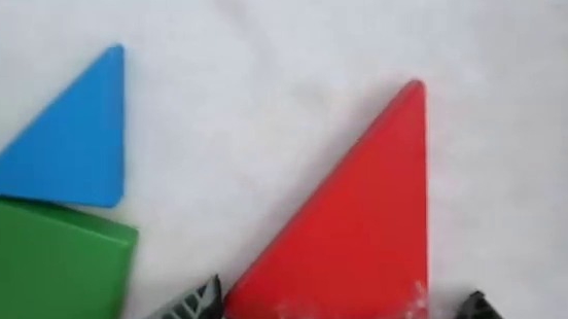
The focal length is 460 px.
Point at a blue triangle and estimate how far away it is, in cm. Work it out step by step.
Position in the image: (63, 140)
Endpoints: (40, 113), (121, 196)
Size in the image = sqrt((121 - 40)^2 + (196 - 113)^2) = 116 px
Physical size: about 2.3 cm
Distance from the camera = focal length * physical size / size in the image = 460 * 2.3 / 116 = 9.1 cm
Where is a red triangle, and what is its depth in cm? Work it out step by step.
Position in the image: (355, 275)
Endpoints: (254, 263), (426, 262)
Size in the image = sqrt((426 - 254)^2 + (263 - 262)^2) = 172 px
Physical size: about 4.0 cm
Distance from the camera = focal length * physical size / size in the image = 460 * 4.0 / 172 = 10.7 cm
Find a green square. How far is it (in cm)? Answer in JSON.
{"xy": [47, 275], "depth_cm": 10.8}
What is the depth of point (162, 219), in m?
0.114
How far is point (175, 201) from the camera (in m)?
0.112
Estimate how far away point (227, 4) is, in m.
0.096
